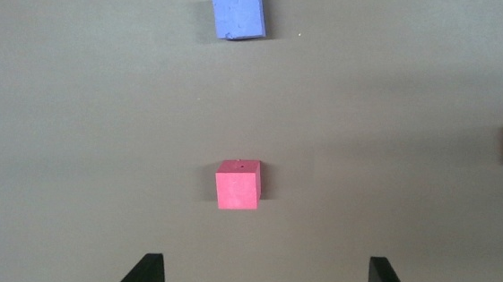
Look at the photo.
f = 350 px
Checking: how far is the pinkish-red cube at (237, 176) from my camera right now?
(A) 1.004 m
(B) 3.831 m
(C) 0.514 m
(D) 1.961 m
(C) 0.514 m
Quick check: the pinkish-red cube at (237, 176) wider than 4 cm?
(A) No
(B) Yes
(B) Yes
